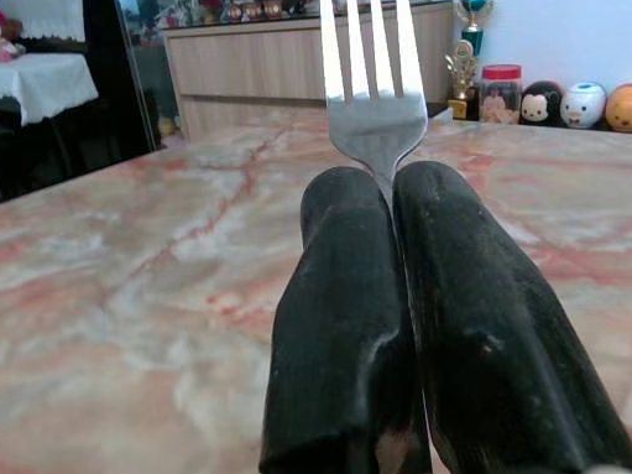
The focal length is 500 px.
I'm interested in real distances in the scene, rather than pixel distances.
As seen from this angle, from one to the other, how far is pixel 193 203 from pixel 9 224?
0.693 ft

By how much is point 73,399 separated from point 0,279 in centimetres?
21.4

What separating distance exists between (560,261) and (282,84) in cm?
85.6

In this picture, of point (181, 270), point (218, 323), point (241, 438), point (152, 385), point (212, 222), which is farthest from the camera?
point (212, 222)

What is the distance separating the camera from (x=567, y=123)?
1.222m

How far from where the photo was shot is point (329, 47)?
0.435 ft

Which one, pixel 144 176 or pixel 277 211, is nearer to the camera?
pixel 277 211

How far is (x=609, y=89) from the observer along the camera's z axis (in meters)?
1.210

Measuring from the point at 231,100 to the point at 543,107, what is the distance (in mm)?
792

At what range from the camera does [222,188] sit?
61.2cm

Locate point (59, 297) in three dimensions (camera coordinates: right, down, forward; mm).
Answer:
(-208, 49, 416)

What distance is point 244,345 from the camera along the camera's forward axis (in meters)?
0.334

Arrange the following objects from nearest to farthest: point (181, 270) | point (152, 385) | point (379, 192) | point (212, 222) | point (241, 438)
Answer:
point (379, 192)
point (241, 438)
point (152, 385)
point (181, 270)
point (212, 222)

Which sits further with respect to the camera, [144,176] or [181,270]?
[144,176]

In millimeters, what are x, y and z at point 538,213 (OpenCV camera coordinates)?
(214, -23, 469)

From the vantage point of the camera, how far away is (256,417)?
277 mm

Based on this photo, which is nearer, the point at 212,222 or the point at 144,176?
the point at 212,222

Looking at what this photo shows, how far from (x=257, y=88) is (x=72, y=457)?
3.296ft

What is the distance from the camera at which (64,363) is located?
33.8 cm

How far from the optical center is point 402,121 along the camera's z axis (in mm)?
114

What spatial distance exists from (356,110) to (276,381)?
0.069 meters

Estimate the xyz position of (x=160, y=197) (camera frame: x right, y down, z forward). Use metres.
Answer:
(-0.187, -0.049, 0.603)

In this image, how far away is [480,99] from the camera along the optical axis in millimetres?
1247
